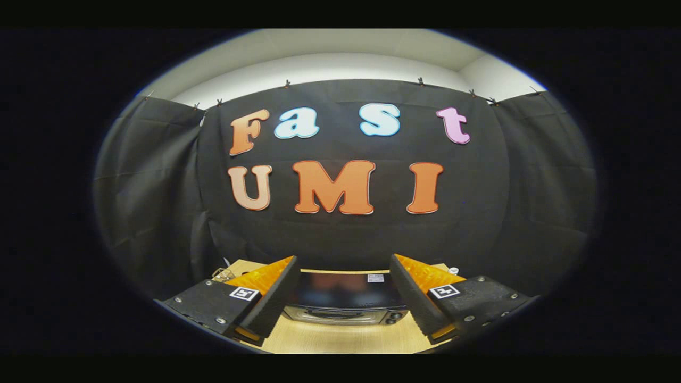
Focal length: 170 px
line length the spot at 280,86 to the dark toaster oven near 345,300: 129.1 cm.
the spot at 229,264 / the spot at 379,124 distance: 150.8 cm.
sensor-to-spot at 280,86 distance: 81.6 cm.
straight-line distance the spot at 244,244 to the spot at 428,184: 122.0 cm.
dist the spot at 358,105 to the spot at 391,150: 33.7 cm.
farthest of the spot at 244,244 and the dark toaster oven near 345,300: The spot at 244,244.
